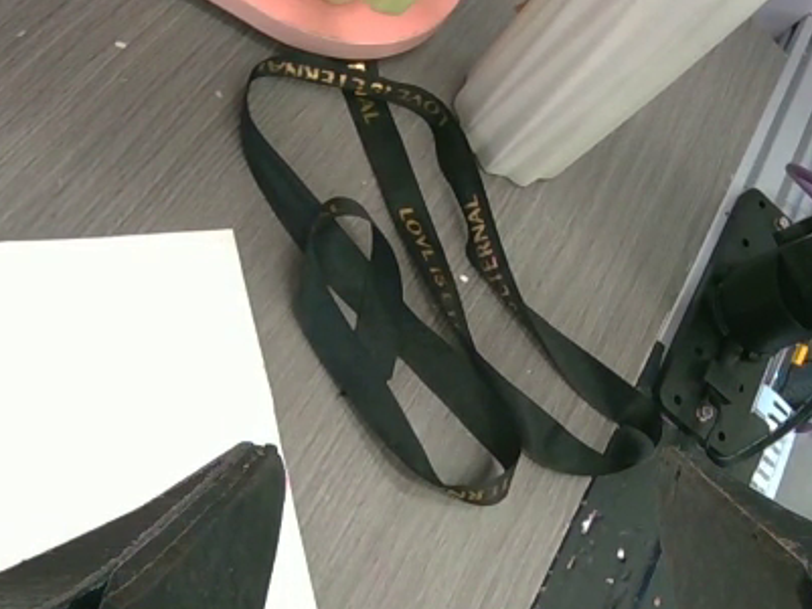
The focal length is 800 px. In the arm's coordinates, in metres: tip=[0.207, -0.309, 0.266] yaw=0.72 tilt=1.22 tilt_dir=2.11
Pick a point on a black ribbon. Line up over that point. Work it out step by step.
Black ribbon: pixel (359, 351)
Where the gripper would land: (230, 548)
Gap right in the picture ≈ 0.056 m
Gap up in the picture ≈ 0.101 m
Picture right, in the arm's axes = (cos(yaw), sin(yaw)) = (cos(0.72), sin(0.72)) = (0.752, 0.659)
Picture up, in the arm's axes = (-sin(yaw), cos(yaw)) = (-0.659, 0.752)
Move = gap right × picture right + gap up × picture up = 0.056 × (0.752, 0.659) + 0.101 × (-0.659, 0.752) = (-0.024, 0.113) m
Target = tip + move = (0.207, -0.309) + (-0.024, 0.113) = (0.183, -0.196) m
Distance to move = √((-0.024)² + 0.113²) = 0.116 m
Lined up already (within 0.02 m)? 0.116 ≥ 0.02, so no
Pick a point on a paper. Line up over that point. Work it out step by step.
Paper: pixel (53, 381)
Where the gripper would land: (230, 548)
Gap right in the picture ≈ -0.081 m
Gap up in the picture ≈ 0.068 m
Picture right, in the arm's axes = (cos(yaw), sin(yaw)) = (cos(0.72), sin(0.72)) = (0.752, 0.659)
Picture up, in the arm's axes = (-sin(yaw), cos(yaw)) = (-0.659, 0.752)
Move = gap right × picture right + gap up × picture up = -0.081 × (0.752, 0.659) + 0.068 × (-0.659, 0.752) = (-0.106, -0.002) m
Target = tip + move = (0.207, -0.309) + (-0.106, -0.002) = (0.101, -0.311) m
Distance to move = √((-0.106)² + (-0.002)²) = 0.106 m
Lined up already (within 0.02 m)? 0.106 ≥ 0.02, so no
